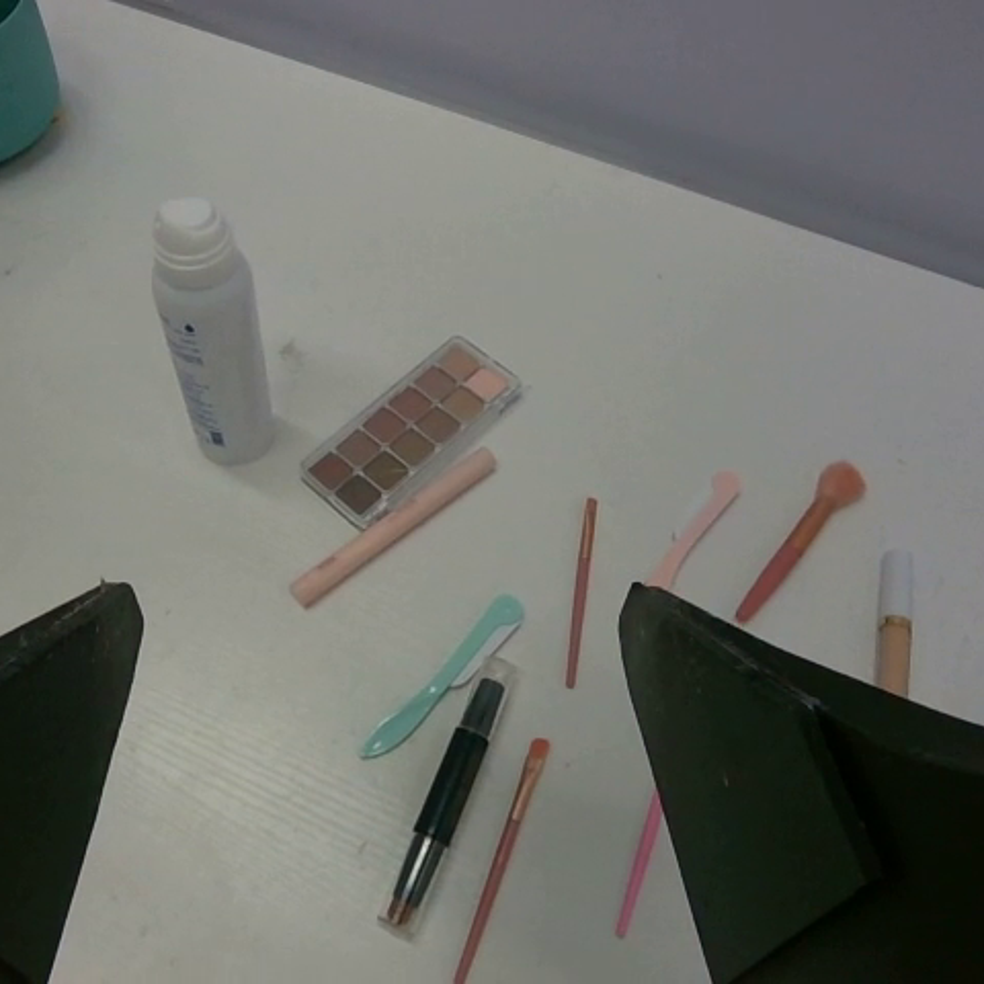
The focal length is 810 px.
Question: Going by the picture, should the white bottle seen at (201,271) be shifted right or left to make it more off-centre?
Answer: left

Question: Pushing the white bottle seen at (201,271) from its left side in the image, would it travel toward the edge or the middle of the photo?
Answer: the middle

